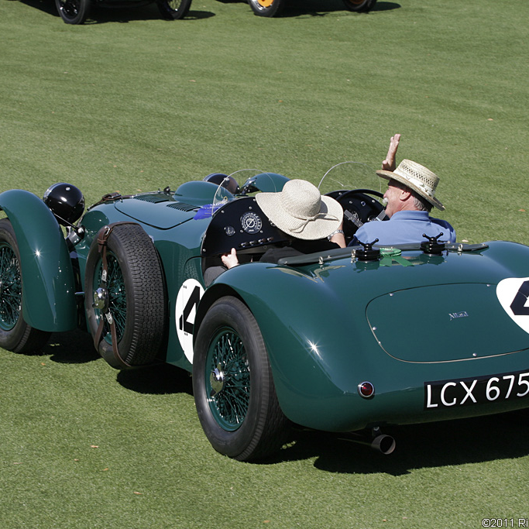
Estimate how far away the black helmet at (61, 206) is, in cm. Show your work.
Edges: (53, 184), (78, 219)
Actual size ≈ 30.7 cm
Size in pixels = √((78 − 53)² + (219 − 184)²) = 43 px
Focal length ≈ 1760 px
Distance = focal length × actual size / size in pixels = 1760 × 30.7 / 43 = 1256.6 cm
